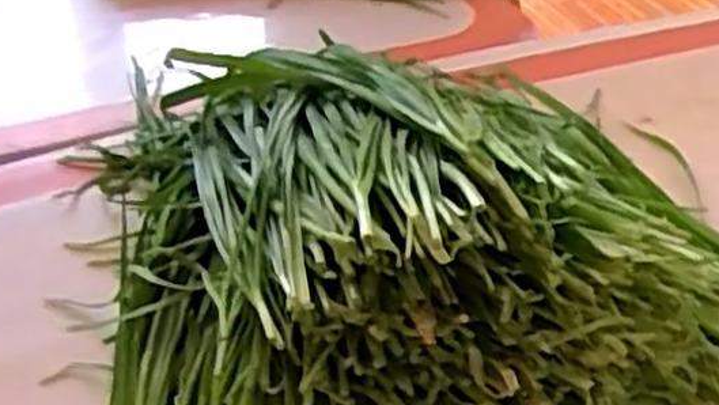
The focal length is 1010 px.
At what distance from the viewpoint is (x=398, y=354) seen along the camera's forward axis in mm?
364

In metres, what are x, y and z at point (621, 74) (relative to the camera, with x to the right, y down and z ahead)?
(0.185, -0.091, 0.701)

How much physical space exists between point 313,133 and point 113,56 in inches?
18.86

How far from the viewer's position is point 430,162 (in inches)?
15.19

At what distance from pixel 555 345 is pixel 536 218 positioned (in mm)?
49

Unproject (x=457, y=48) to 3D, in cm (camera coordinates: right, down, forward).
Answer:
(7.2, -11.2, 73.3)

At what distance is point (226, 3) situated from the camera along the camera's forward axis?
0.797 m

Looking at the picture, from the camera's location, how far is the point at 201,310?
432 millimetres

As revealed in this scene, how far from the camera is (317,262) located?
0.356 m

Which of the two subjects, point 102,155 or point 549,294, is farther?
point 102,155

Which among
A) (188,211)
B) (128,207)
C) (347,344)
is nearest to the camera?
(347,344)

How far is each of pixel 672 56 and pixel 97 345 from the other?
45.0 cm

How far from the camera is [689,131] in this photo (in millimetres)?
641

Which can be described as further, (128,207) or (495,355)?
(128,207)

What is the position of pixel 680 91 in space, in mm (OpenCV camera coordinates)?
(217, -75, 668)

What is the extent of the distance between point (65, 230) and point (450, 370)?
276 millimetres

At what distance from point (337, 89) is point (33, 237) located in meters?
0.205

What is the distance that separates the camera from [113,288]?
512 mm

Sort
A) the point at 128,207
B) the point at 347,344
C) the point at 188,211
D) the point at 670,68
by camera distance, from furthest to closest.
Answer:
1. the point at 670,68
2. the point at 128,207
3. the point at 188,211
4. the point at 347,344

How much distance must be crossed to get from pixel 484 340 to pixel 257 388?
0.273 ft

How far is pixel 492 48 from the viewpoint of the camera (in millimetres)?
715

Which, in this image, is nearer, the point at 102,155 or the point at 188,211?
the point at 188,211

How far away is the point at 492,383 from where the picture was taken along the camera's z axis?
14.30 inches
